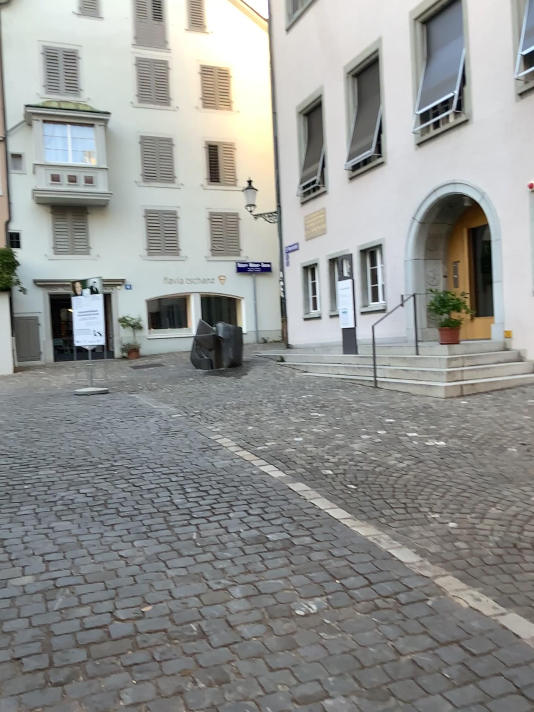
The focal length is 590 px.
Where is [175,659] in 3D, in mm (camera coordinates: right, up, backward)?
(-369, -1268, -2410)

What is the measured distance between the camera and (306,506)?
170 inches

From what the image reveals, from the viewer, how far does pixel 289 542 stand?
11.9 feet

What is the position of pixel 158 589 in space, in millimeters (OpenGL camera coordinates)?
(-544, -1224, -2998)

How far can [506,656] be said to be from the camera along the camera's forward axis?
245 centimetres

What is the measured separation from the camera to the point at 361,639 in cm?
257

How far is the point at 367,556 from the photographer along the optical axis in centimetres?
343

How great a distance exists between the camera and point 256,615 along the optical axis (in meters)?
2.76

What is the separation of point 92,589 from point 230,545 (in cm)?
87

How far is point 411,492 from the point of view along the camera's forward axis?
4.48 m

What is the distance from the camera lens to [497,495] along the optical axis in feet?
14.2

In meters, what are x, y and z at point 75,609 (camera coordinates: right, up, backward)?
(-0.91, -1.24, -2.82)

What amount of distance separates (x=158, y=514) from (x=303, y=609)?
5.16 feet

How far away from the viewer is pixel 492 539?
11.9 ft
